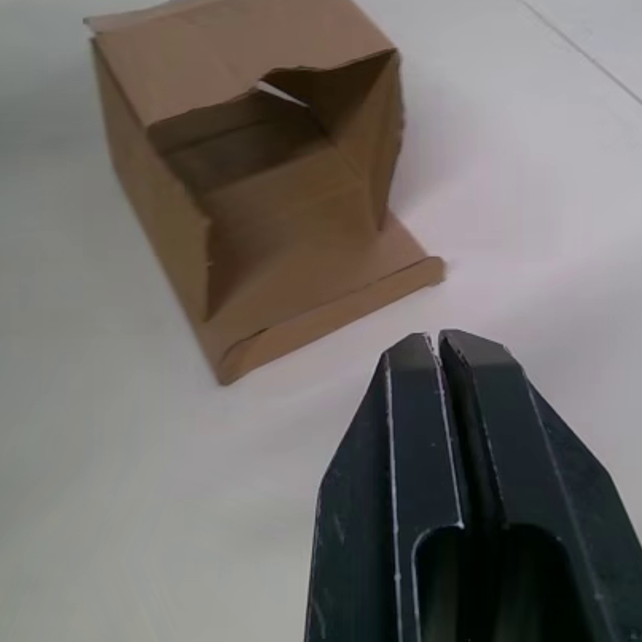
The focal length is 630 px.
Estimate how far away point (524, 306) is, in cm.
24.6
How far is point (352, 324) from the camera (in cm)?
24.0
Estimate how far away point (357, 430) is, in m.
0.073
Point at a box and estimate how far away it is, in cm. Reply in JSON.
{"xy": [263, 241], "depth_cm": 24.9}
